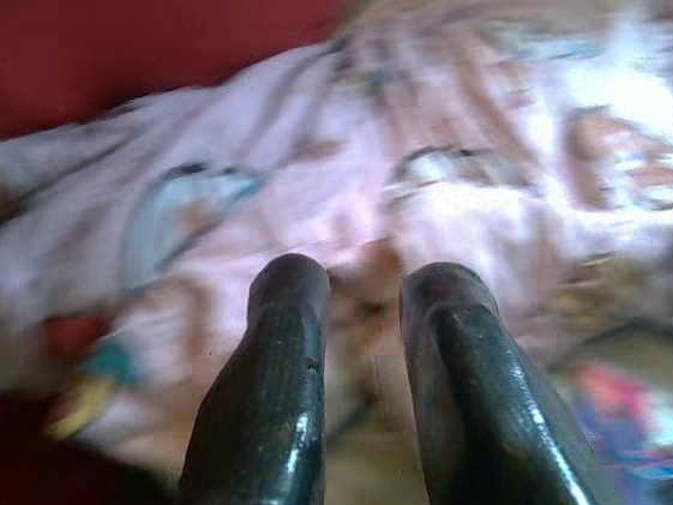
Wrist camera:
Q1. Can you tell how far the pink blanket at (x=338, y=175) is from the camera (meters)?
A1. About 0.513 m.

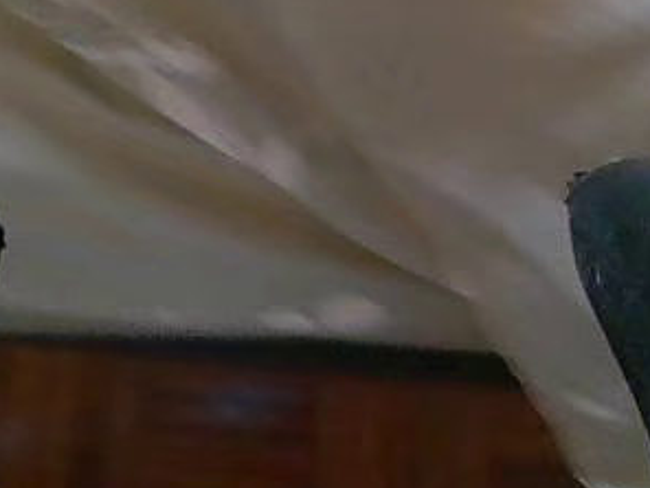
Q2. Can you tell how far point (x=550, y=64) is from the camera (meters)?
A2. About 0.120 m.

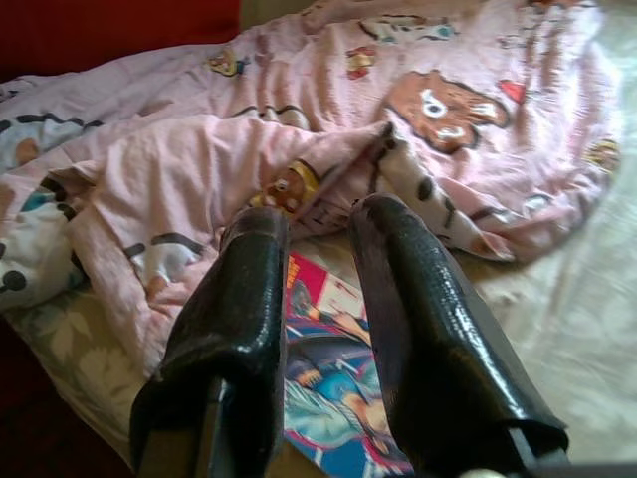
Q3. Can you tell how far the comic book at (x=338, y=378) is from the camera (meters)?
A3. About 0.328 m.

